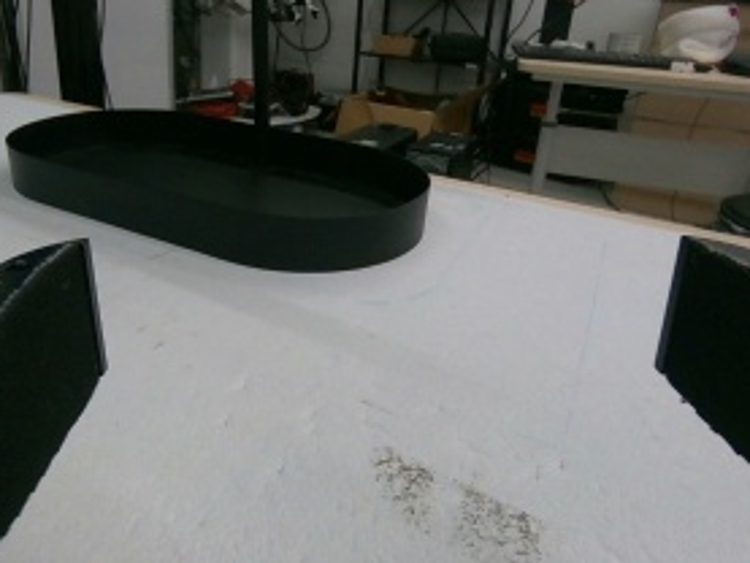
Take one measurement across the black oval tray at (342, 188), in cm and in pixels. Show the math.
True span ≈ 25.5 cm
Edges: (9, 154), (423, 224)
Span in the image = √((423 − 9)² + (224 − 154)²) = 420 px
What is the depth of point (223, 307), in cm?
26.2
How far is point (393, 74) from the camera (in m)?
3.31
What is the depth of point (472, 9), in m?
3.07
